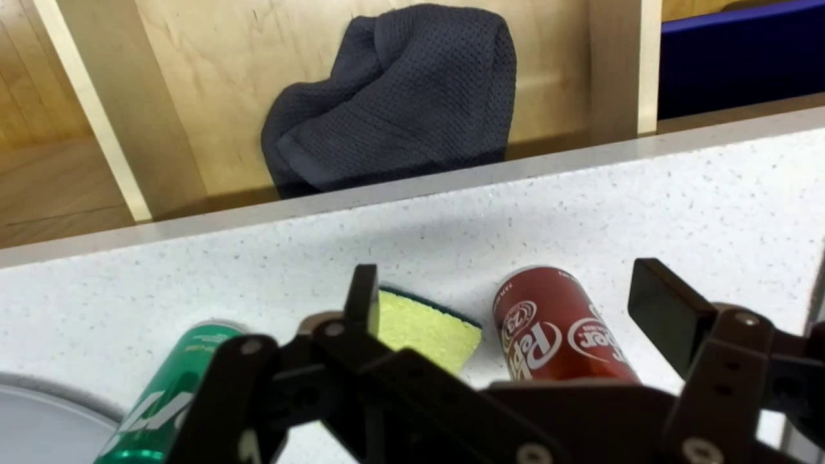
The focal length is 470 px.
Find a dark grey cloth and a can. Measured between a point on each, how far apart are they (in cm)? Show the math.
Dark grey cloth: pixel (405, 116), depth ≈ 35.2 cm
Can: pixel (559, 347), depth ≈ 23.4 cm
Difference across the image ≈ 16.3 cm
Depth difference = 35.2 − 23.4 = 11.8 cm
Straight-line distance = √(difference across the image² + depth difference²) = √(16.3² + 11.8²) = 20.1 cm
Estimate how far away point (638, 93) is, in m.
0.306
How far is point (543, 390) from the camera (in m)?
0.097
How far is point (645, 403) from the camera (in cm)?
9.3
